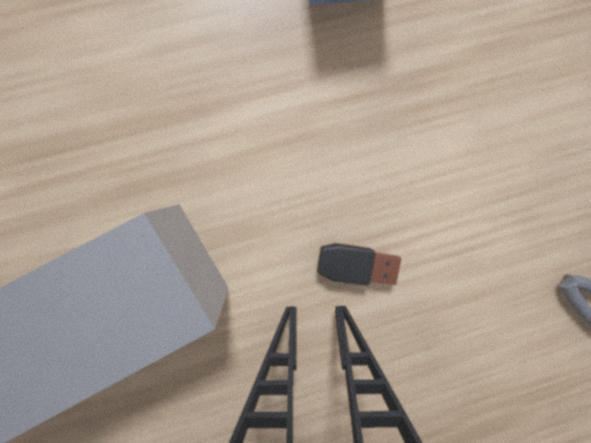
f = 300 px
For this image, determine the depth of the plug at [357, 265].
approximately 12.3 centimeters

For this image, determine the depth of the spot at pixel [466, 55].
approximately 12.4 centimeters

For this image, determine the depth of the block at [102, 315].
approximately 8.6 centimeters

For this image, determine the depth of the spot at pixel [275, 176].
approximately 12.2 centimeters

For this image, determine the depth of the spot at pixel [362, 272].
approximately 12.3 centimeters

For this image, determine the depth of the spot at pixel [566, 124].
approximately 13.3 centimeters

